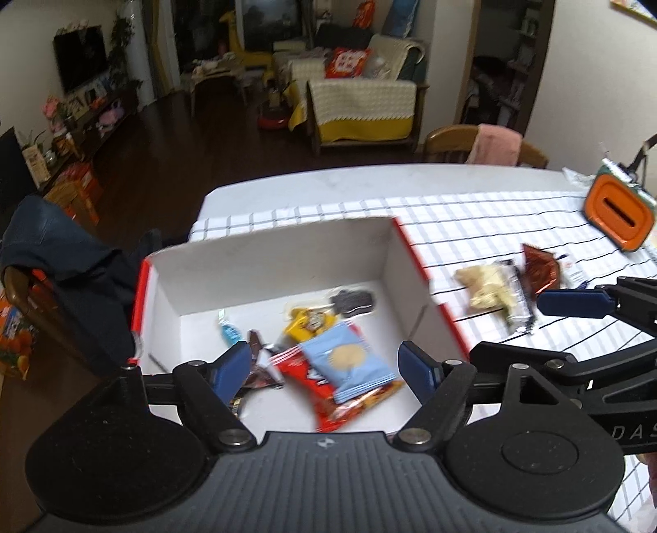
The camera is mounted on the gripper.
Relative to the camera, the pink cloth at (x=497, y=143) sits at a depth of 76.9 centimeters.
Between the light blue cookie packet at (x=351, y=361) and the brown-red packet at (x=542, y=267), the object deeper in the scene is the brown-red packet.
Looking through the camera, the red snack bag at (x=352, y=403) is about 26.6 centimeters away.
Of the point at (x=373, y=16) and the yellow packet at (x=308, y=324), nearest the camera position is the yellow packet at (x=308, y=324).
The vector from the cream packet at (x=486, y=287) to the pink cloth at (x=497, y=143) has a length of 66.0 centimeters.
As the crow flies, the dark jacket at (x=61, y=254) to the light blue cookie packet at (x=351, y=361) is 69.1 centimeters.
